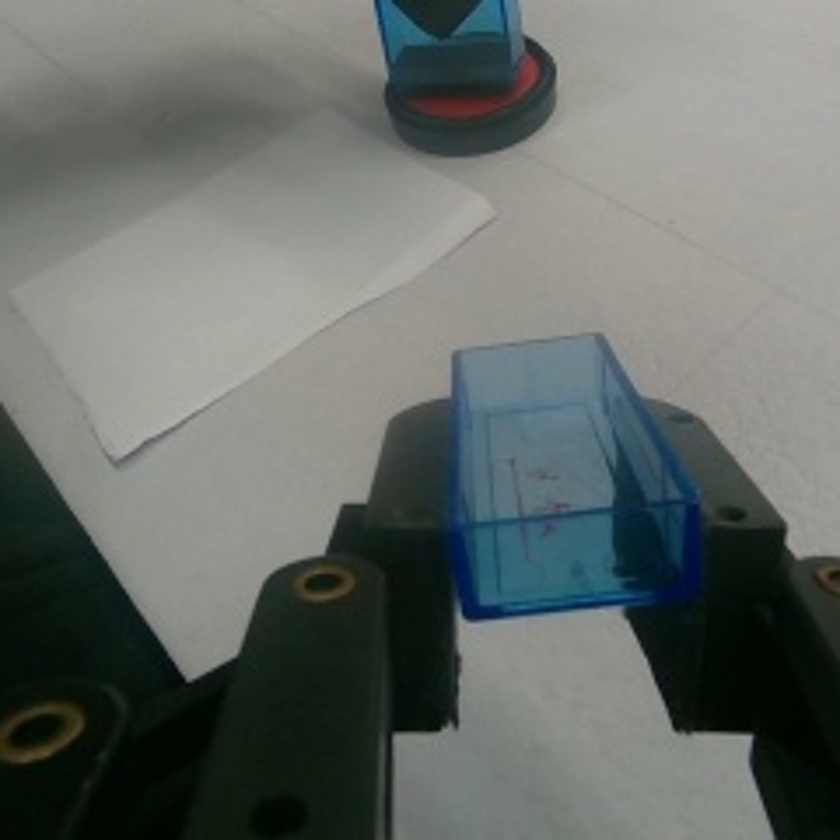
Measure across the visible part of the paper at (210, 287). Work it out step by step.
Physical size ≈ 14.9 cm
Opposite edges: (64, 376), (414, 163)
Size in the image = √((414 - 64)² + (376 - 163)²) = 410 px
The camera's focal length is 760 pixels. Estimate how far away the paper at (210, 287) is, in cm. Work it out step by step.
Depth = focal length · physical size / size in the image = 760 · 14.9 / 410 = 27.6 cm
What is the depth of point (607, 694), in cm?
17.5
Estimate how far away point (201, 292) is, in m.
0.271
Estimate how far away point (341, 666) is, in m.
0.061
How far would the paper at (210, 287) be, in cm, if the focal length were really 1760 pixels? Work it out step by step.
Depth = focal length · physical size / size in the image = 1760 · 14.9 / 410 = 64.0 cm
